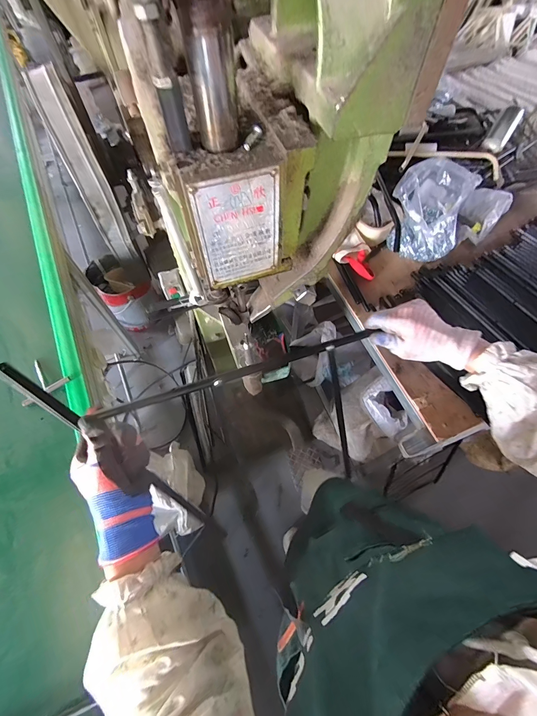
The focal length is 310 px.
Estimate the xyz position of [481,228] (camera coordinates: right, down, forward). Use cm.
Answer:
(61.1, -37.2, 88.1)

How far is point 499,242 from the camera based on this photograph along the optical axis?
0.897 m

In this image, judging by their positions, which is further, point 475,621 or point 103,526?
point 103,526

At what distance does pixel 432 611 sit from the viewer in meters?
0.212

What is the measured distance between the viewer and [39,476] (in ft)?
2.077

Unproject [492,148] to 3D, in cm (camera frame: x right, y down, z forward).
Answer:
(72.6, -68.1, 99.6)

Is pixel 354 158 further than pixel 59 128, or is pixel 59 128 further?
pixel 59 128

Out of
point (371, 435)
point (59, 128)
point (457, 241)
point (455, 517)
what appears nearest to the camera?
point (59, 128)

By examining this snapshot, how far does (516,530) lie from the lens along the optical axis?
1.184 meters

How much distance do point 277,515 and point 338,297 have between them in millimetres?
937

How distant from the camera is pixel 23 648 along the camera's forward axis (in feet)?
1.659

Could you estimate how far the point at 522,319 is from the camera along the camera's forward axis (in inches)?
28.53

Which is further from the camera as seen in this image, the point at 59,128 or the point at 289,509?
the point at 289,509

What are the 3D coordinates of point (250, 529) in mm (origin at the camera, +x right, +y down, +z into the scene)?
(-76, 715, 1279)

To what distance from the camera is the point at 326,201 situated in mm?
317

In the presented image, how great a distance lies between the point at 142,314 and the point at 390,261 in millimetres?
1288

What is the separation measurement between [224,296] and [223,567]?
3.968 feet

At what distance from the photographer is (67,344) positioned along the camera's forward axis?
75.8cm

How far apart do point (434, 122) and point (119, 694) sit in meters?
1.522

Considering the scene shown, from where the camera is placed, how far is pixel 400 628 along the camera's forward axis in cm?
20.9

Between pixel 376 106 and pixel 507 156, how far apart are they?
1.241 metres

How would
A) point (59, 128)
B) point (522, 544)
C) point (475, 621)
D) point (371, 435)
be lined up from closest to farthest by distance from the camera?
point (475, 621), point (59, 128), point (371, 435), point (522, 544)

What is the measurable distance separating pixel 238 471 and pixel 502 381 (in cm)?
111.4
